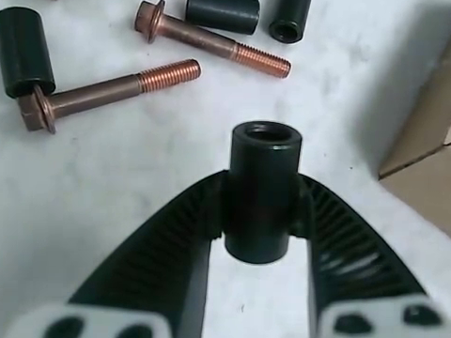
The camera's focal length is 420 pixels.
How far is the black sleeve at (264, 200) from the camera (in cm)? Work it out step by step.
Physical span ~ 4.2 cm
Opposite edges: (264, 121), (264, 264)
Span in pixels = 264 - 121 = 143 px
Distance from the camera = focal length * physical span / span in pixels = 420 * 4.2 / 143 = 12.3 cm
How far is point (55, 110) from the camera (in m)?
0.162
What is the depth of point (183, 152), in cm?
18.1
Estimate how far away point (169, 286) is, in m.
0.085
